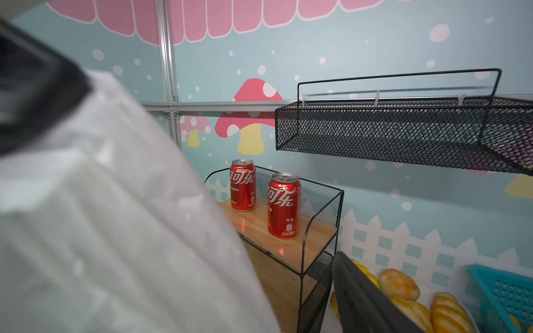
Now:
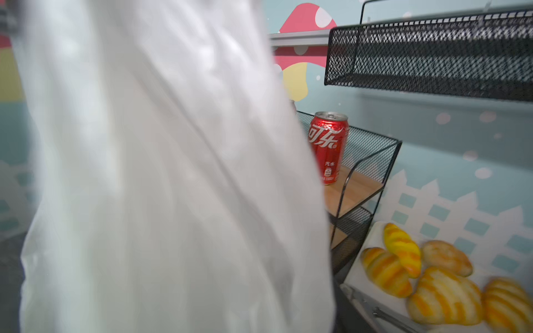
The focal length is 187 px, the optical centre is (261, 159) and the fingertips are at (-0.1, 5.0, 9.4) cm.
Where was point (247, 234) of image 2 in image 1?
out of view
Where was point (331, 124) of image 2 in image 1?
[285, 186]
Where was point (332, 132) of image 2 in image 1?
[288, 192]
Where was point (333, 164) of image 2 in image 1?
[293, 220]
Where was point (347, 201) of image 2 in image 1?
[309, 253]
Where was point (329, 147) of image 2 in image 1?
[287, 206]
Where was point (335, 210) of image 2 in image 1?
[299, 266]
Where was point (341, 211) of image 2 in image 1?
[305, 266]
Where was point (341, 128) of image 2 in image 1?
[295, 188]
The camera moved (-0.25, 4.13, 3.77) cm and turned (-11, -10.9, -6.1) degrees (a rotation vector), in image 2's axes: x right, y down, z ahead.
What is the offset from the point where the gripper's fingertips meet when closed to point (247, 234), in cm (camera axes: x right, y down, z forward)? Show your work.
Match in image 1: out of view, so can't triangulate
Depth by eye ≈ 7.6 cm
Right of the camera = (x − centre x) × depth ÷ focal length = (247 − 261) × 7.6 ÷ 187 = -0.6 cm
Down from the camera = (y − centre y) × depth ÷ focal length = (234 − 159) × 7.6 ÷ 187 = 3.0 cm
From the fingertips = (right, down, depth) − fingertips = (-0.6, 3.0, 7.6) − (-0.1, 5.0, 9.4) = (-0.5, -2.0, -1.8) cm
Would closing now pinch that exact spot? no
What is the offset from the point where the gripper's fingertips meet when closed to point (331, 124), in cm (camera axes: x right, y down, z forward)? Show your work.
Match in image 1: (285, 186)
Lens distortion: small, but non-square pixels can throw off triangulation
Depth by eye ≈ 29.7 cm
Right of the camera ≈ 11.0 cm
Down from the camera ≈ -5.2 cm
From the fingertips = (right, down, depth) − fingertips = (11.0, -5.2, 29.7) − (-0.1, 5.0, 9.4) = (11.1, -10.2, 20.3) cm
Would closing now pinch that exact spot? no
